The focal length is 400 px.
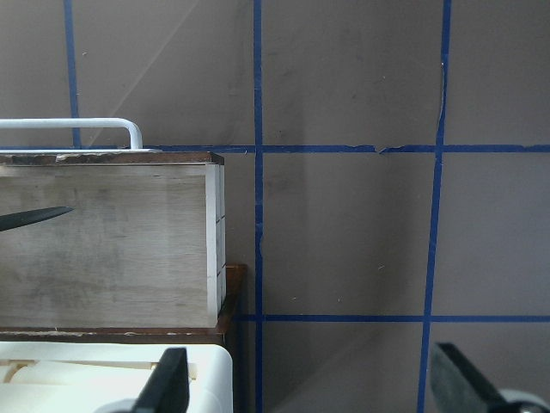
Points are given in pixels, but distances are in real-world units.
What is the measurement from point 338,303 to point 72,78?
465 mm

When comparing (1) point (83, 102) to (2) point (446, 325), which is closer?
(1) point (83, 102)

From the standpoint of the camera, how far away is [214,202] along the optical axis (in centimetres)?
37.2

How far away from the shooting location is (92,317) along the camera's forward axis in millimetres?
427

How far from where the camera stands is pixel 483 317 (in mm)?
553

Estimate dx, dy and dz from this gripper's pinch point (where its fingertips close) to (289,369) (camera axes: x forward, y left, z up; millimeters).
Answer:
(412, -2, -178)

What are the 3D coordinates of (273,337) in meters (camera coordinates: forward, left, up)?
(0.564, 0.009, -0.190)

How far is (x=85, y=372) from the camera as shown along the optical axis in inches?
12.10

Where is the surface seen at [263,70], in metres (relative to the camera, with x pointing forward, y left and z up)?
(0.508, 0.021, 0.171)

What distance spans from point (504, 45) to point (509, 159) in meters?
0.144

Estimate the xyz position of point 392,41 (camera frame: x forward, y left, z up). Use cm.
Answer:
(49.9, -14.1, 20.4)

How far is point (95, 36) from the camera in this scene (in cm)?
50.7

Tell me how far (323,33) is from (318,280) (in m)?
0.324

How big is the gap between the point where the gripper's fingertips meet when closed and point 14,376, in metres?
0.272

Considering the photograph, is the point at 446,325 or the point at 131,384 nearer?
the point at 131,384

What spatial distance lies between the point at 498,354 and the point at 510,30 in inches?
17.14

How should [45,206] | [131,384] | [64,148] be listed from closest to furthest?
[131,384] < [45,206] < [64,148]

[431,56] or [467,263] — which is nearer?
[431,56]

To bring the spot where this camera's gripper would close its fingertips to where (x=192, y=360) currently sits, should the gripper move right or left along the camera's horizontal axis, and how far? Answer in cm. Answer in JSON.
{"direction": "left", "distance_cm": 8.2}

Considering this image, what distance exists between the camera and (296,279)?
1.806 feet

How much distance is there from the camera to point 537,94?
0.505 meters

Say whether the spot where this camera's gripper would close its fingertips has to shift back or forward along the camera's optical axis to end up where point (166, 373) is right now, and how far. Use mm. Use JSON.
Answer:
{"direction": "back", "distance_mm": 37}

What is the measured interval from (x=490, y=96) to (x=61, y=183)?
0.519 meters

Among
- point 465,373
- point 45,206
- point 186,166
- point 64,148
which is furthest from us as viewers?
point 64,148

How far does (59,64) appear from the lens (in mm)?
514

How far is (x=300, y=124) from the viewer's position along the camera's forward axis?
51.7 centimetres

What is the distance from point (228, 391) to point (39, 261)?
25.2cm
